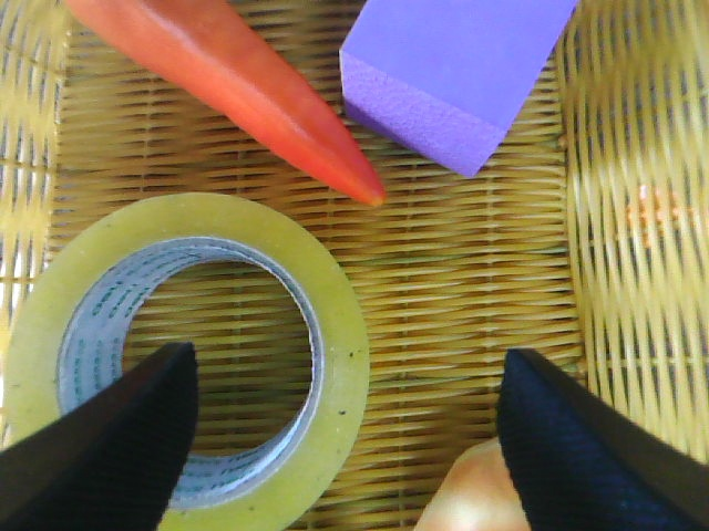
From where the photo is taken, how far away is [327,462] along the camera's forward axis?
0.164 meters

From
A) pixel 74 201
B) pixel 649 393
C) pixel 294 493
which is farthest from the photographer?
pixel 74 201

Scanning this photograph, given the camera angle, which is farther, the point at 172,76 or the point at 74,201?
the point at 74,201

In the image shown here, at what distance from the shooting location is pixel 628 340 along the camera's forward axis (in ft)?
0.671

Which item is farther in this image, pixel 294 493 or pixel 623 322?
pixel 623 322

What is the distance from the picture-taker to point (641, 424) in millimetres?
199

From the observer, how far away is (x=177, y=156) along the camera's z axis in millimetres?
228

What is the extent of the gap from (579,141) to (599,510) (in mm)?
181

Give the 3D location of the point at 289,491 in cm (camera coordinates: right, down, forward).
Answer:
(-1.8, 7.1, 16.3)

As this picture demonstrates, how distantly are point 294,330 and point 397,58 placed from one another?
111 mm

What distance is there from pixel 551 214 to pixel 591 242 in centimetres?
2.0

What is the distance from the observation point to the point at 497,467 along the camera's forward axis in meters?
0.189

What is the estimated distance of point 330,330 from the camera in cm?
17.0

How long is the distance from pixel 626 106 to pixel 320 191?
12.4 centimetres

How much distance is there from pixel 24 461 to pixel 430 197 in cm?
18.4

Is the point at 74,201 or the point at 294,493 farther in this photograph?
the point at 74,201

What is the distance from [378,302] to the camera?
224mm

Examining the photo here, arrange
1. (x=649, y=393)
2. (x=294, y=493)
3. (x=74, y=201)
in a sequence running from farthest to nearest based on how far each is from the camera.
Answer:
(x=74, y=201) > (x=649, y=393) > (x=294, y=493)

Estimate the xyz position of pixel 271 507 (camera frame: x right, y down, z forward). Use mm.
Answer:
(-23, 75, 162)

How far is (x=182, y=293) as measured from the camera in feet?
0.729

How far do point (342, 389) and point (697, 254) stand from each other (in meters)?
0.128

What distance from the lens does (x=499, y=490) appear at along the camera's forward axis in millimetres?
183

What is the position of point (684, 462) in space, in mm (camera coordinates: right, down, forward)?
(44, 28, 73)
